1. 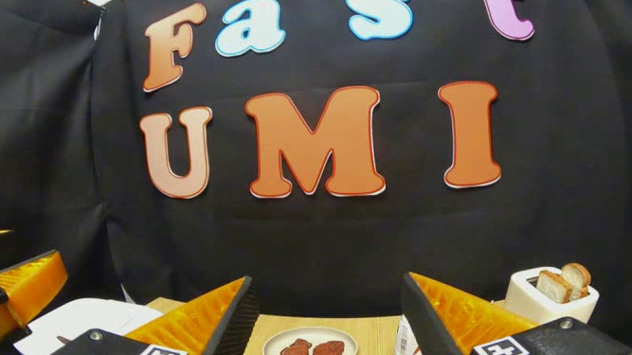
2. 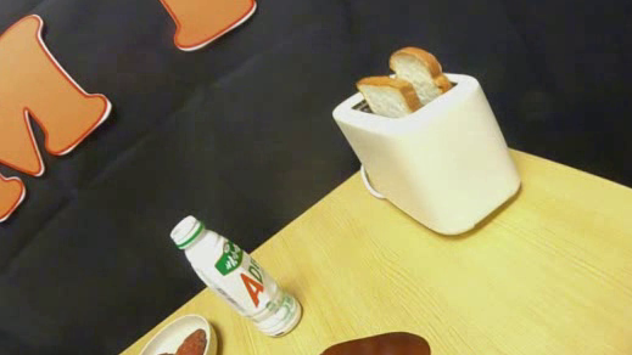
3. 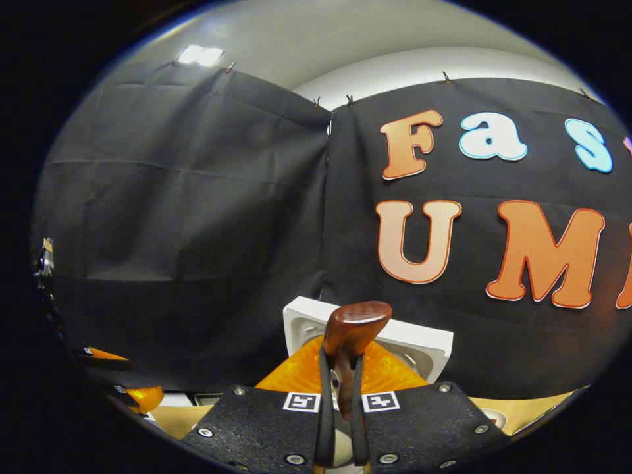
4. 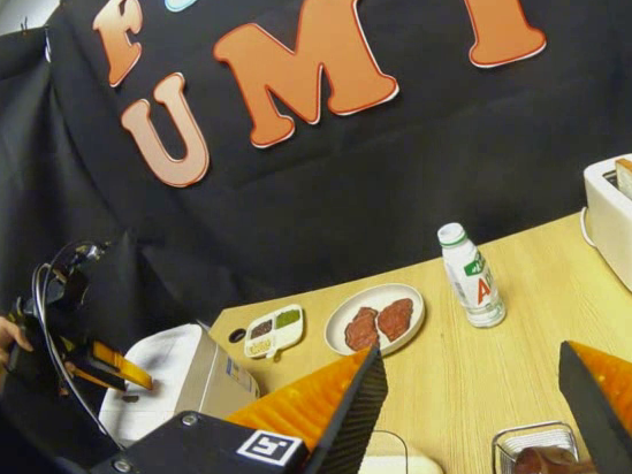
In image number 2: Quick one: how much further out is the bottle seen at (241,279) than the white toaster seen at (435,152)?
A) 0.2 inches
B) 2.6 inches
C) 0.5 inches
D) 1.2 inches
B

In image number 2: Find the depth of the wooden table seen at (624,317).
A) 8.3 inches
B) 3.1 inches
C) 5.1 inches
A

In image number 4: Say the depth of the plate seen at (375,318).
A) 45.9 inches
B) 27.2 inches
B

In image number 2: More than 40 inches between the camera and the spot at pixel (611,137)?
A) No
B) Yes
A

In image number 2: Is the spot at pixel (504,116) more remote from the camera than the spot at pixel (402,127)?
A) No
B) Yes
B

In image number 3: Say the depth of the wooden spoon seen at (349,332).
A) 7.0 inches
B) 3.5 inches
B

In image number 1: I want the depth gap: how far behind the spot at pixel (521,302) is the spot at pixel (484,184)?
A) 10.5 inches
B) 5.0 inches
A

